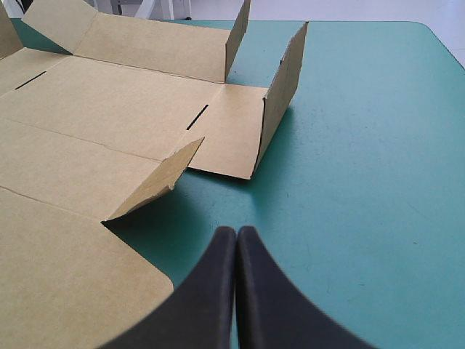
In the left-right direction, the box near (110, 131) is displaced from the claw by one hundred fifty millimetres left.
